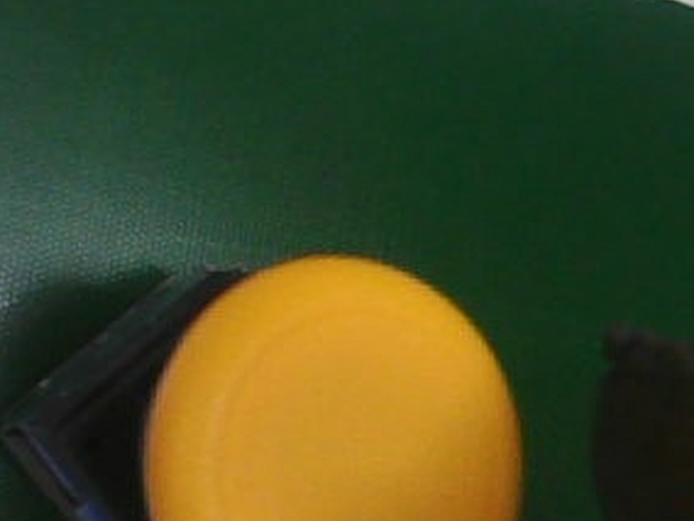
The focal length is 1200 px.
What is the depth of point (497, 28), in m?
0.214
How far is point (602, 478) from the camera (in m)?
0.123
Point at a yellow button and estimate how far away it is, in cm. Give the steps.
Position in the image: (336, 441)
Edge pixels: (145, 469), (519, 469)
Apparent size = 519 - 145 = 374 px
Real size: about 3.8 cm
Distance = focal length * real size / apparent size = 1200 * 3.8 / 374 = 12.2 cm
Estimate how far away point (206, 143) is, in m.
0.192
